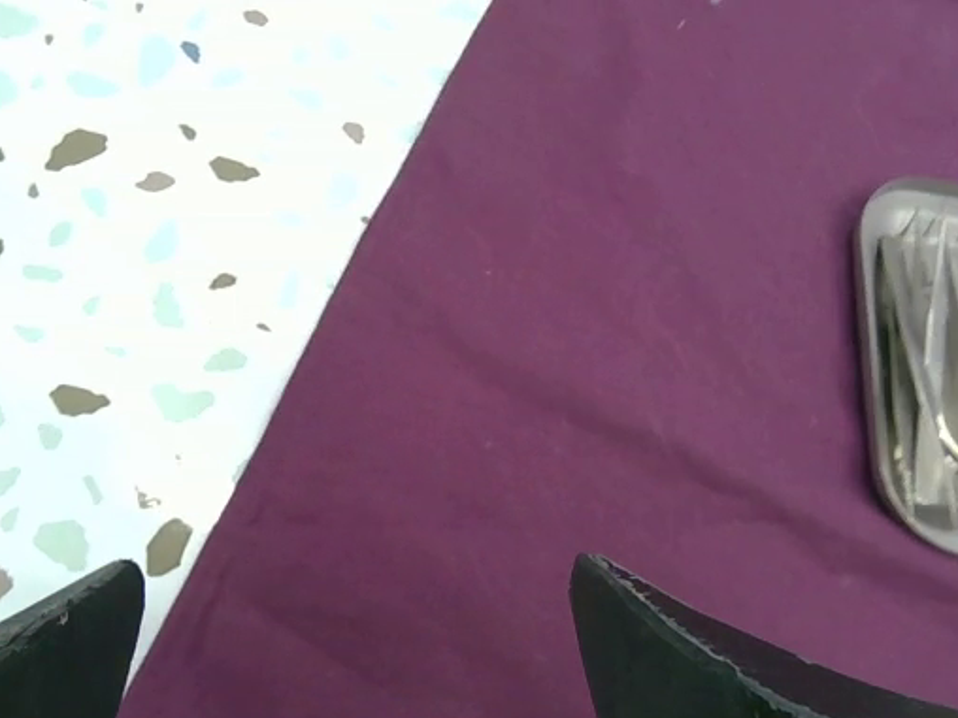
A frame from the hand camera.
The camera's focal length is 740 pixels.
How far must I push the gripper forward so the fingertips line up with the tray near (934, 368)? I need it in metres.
approx. 0.143 metres
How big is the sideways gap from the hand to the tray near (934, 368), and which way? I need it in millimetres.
230 millimetres right
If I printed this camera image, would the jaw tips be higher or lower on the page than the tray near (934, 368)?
lower
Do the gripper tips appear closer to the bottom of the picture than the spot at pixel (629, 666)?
no
